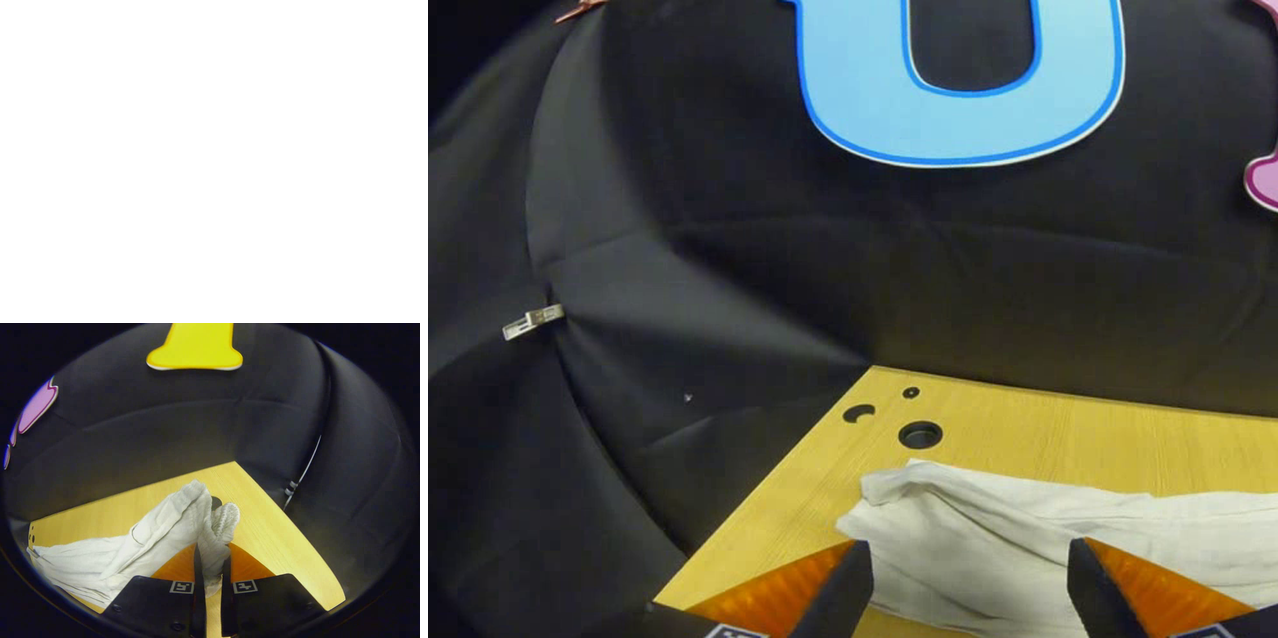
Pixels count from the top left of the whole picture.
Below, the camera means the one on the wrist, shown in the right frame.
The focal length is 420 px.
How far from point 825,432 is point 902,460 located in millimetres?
127

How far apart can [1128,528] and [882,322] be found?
0.42 meters

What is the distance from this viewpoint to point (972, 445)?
1.509 ft

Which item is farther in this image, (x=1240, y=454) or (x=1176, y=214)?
(x=1240, y=454)

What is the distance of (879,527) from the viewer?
0.35 metres

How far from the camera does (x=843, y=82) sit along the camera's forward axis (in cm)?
33.5

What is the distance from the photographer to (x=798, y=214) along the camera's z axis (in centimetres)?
47.7

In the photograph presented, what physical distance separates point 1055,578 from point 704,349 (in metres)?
0.60

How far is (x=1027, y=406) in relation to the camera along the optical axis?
1.676ft

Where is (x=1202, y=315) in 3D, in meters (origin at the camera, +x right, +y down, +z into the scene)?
(0.349, -0.015, 0.308)

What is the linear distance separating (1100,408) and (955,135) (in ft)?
1.43

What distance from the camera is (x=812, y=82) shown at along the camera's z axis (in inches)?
13.63

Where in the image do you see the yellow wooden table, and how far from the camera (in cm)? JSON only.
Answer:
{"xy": [1178, 432], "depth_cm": 38.4}

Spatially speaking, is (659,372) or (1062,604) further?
(659,372)

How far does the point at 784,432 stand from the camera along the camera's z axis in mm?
717

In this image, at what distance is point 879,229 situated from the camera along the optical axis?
44.1cm

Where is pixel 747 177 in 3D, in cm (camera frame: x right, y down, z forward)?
(-13.8, -19.5, 46.9)

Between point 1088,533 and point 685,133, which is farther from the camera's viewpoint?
point 685,133
